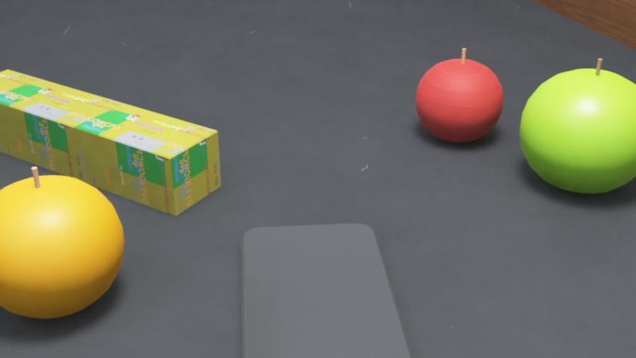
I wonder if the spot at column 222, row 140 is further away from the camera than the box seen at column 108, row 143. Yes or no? yes
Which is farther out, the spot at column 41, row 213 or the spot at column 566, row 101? the spot at column 566, row 101
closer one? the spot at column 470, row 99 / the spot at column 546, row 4 the spot at column 470, row 99
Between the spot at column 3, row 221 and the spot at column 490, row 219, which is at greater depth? the spot at column 490, row 219
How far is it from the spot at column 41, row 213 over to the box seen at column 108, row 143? 0.126 m
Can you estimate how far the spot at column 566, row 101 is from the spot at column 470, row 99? 0.077 m
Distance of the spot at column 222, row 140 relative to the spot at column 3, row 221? 0.226 m
